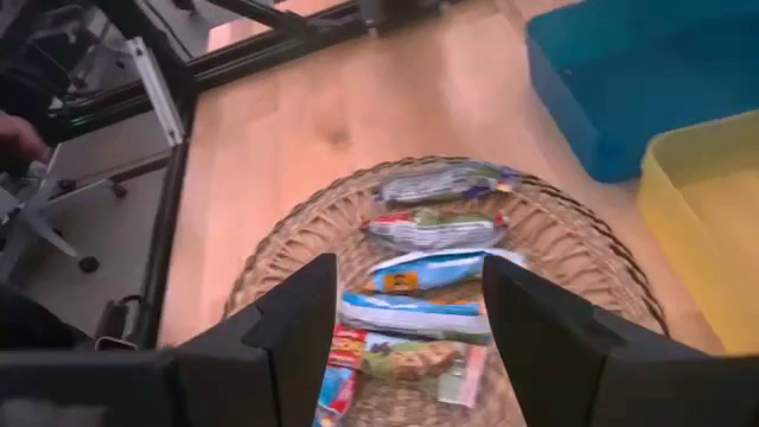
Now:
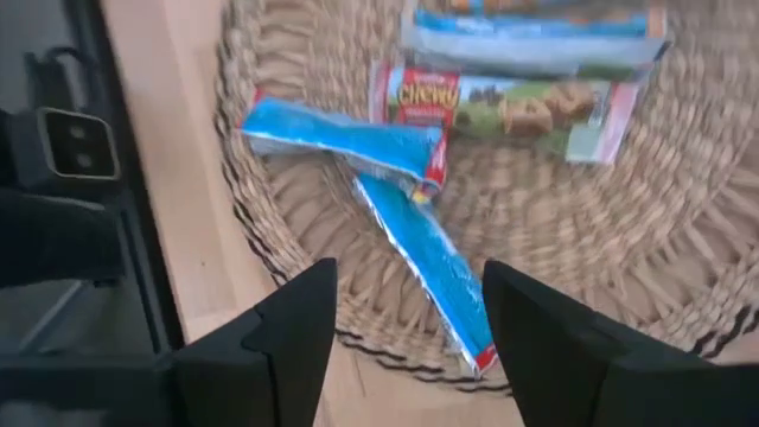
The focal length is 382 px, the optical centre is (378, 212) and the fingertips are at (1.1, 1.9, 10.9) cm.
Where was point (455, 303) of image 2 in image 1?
out of view
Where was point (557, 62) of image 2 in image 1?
[427, 329]
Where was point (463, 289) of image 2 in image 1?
out of view
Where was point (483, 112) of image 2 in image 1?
[378, 359]
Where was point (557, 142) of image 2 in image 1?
[430, 386]
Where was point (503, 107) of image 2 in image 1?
[392, 357]
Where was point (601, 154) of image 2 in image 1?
[464, 398]
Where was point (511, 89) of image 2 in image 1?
[398, 344]
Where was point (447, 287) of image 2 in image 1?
out of view
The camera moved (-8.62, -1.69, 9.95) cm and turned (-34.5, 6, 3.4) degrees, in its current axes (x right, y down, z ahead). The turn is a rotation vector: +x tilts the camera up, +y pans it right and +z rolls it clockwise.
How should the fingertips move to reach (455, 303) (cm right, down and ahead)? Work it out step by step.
Match in image 1: out of view, so can't triangulate
Depth by eye ≈ 20.7 cm
Right of the camera = (x - centre x) · depth / focal length = (455 - 378) · 20.7 / 382 = 4.2 cm
Down from the camera = (y - centre y) · depth / focal length = (303 - 212) · 20.7 / 382 = 4.9 cm
From the fingertips = (right, down, depth) - fingertips = (4.2, 4.9, 20.7) - (1.1, 1.9, 10.9) = (3.1, 3.0, 9.8) cm
Would the fingertips close on that exact spot? no
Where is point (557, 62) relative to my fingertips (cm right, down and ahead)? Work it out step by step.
Match in image 1: (427, 329)
Lens distortion: small
Corrected for the turn = (427, 329) rotated by (34.5, -6, -3.4) degrees = (385, 90)
Parallax in x = 385 - 557 = -172 px
Pixels from centre = 385 - 378 = 7 px
Depth = (focal length · move right - pixels from centre · move ahead) / parallax = (382 · (-8.62) - 7 · 9.95) / (-172) = (-3292.84 - 69.65) / (-172) = -3362.49 / (-172) = 19.5 cm
Right of the camera = (x - centre x) · depth / focal length = (557 - 378) · 19.5 / 382 = 9.1 cm
Down from the camera = (y - centre y) · depth / focal length = (62 - 212) · 19.5 / 382 = -7.7 cm
From the fingertips = (right, down, depth) - fingertips = (9.1, -7.7, 19.5) - (1.1, 1.9, 10.9) = (8.0, -9.6, 8.6) cm
Would the fingertips close on that exact spot? no
